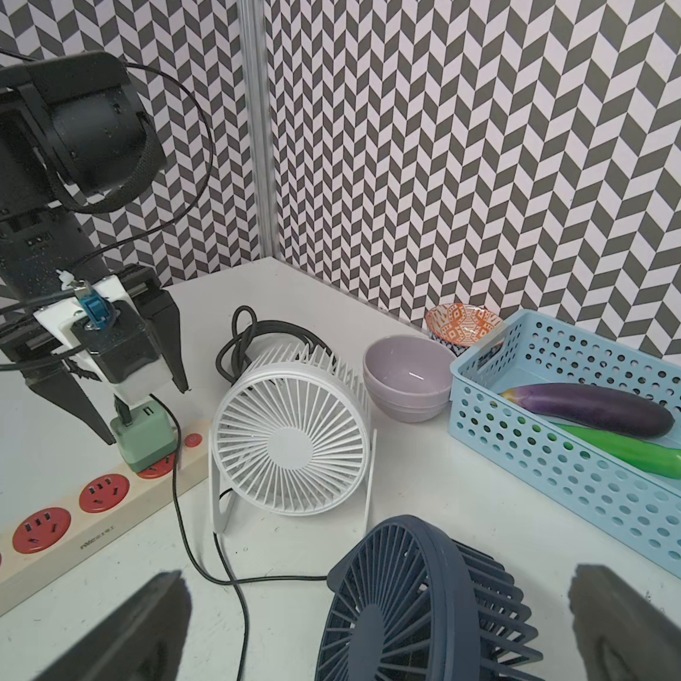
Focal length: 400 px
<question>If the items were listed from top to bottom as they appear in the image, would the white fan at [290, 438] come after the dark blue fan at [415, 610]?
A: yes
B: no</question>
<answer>B</answer>
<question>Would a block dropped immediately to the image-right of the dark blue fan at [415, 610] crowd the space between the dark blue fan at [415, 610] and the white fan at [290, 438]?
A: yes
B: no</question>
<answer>B</answer>
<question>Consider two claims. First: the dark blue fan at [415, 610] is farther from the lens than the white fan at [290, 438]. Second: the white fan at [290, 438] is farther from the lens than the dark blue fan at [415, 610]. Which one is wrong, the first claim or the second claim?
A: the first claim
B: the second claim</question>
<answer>A</answer>
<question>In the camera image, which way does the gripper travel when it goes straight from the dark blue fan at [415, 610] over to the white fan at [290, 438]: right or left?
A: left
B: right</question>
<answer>A</answer>
